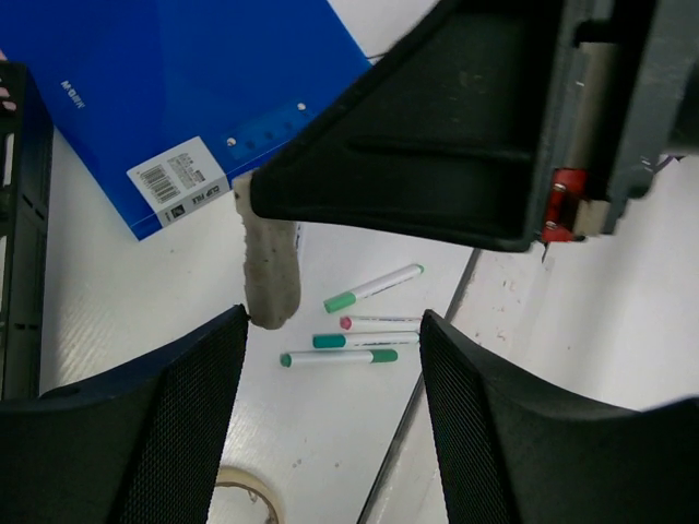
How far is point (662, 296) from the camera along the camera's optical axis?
0.700 m

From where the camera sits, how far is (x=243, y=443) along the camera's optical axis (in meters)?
0.378

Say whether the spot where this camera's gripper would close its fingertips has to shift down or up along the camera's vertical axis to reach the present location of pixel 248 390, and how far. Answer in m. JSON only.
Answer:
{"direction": "down", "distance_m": 0.096}

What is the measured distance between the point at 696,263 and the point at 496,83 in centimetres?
87.4

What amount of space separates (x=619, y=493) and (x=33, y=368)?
366mm

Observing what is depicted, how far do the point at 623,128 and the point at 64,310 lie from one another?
37.9 cm

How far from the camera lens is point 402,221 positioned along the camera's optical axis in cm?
12.1

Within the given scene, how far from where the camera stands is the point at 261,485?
0.369m

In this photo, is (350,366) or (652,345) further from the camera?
(652,345)

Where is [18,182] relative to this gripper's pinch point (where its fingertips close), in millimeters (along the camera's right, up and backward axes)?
(-197, 68, -110)

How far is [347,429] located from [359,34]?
1.441 ft

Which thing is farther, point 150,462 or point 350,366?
point 350,366

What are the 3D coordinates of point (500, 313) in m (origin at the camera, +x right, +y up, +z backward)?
(0.188, -0.060, -0.524)

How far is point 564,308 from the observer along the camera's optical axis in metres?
0.598

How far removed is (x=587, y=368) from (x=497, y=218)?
596 millimetres

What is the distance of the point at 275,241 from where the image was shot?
14.1 centimetres

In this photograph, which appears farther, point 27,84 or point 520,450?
point 27,84

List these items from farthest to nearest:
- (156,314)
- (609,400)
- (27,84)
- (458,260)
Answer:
(609,400) > (458,260) > (156,314) > (27,84)

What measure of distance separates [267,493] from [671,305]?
711mm

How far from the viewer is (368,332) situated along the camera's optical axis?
1.458ft

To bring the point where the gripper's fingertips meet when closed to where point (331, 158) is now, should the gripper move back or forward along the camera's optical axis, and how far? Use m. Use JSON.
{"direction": "back", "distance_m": 0.031}

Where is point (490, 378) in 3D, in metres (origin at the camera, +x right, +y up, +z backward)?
(0.029, -0.023, -0.087)

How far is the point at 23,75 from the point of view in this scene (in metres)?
0.269

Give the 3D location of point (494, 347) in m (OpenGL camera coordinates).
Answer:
(0.175, -0.099, -0.511)

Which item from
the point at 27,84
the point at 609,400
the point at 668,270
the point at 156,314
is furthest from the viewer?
the point at 668,270

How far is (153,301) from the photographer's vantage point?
363mm

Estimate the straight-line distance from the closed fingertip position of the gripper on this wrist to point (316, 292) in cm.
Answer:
27.9
